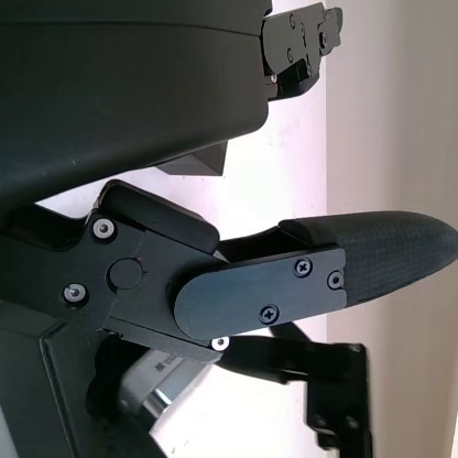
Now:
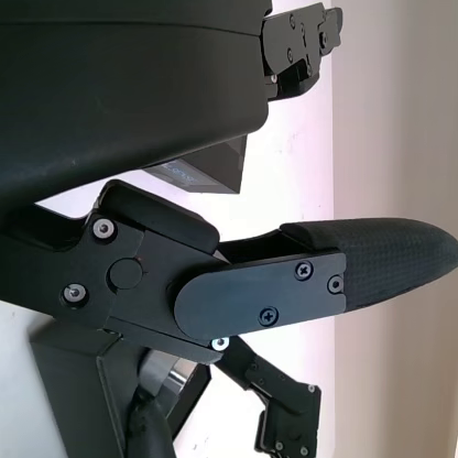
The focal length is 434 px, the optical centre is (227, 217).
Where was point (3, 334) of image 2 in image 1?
out of view
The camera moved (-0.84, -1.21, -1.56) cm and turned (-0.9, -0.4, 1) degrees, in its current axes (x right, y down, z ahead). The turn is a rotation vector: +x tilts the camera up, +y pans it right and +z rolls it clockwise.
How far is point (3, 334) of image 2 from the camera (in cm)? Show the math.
Match in image 1: out of view, so can't triangulate
Depth by eye ≈ 14.7 cm
